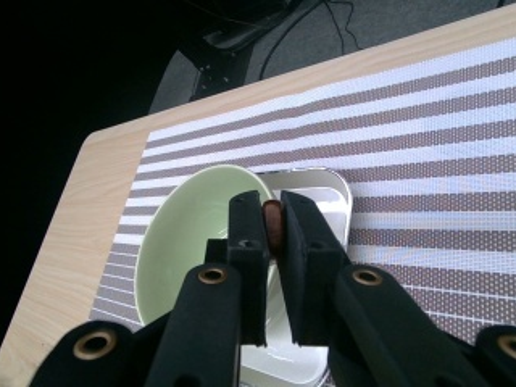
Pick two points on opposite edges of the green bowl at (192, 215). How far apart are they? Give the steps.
True span ≈ 11.4 cm
Opposite edges: (135, 290), (244, 169)
Span in pixels = √((244 - 135)² + (290 - 169)²) = 163 px
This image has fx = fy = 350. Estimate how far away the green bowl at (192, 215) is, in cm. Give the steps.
Distance = focal length × true span / span in pixels = 350 × 11.4 / 163 = 24.5 cm
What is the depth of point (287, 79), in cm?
33.9
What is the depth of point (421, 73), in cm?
25.0
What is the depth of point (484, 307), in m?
0.177
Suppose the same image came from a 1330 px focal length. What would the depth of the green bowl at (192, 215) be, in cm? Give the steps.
Distance = focal length × true span / span in pixels = 1330 × 11.4 / 163 = 93.0 cm
